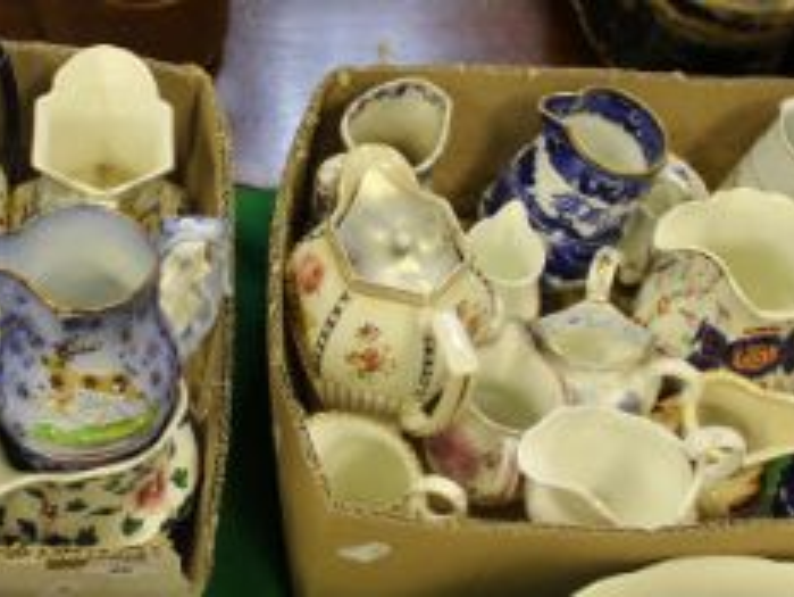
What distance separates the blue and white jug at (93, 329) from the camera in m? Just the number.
1.08
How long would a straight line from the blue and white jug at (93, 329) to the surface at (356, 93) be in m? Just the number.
0.38
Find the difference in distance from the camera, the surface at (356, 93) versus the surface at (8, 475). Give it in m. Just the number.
0.25
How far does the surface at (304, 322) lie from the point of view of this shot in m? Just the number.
1.29
